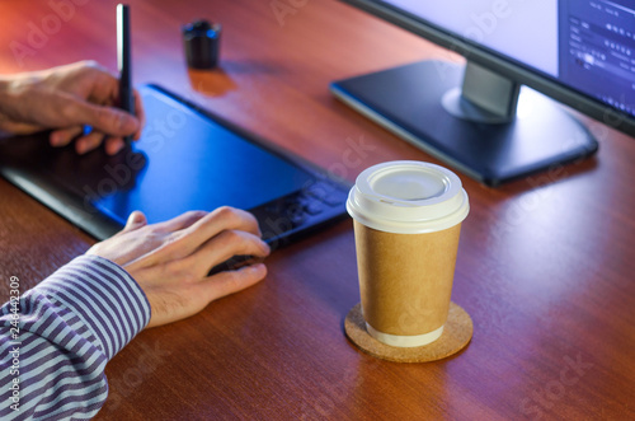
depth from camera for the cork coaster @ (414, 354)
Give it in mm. 854 mm
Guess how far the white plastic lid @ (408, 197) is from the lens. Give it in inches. 31.9 in
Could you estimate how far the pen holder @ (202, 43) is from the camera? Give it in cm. 129.1 cm
